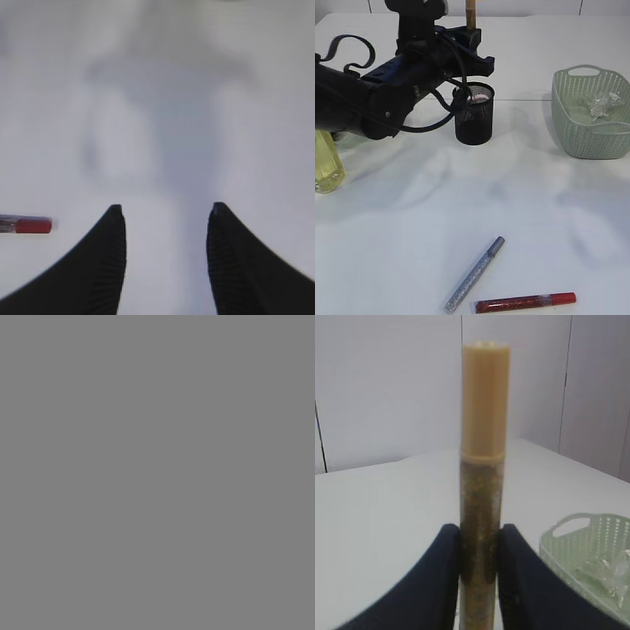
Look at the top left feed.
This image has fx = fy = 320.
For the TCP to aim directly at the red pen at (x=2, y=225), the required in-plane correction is 16.3 centimetres left and 13.9 centimetres down.
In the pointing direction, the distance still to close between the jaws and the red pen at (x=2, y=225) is 17.3 centimetres.
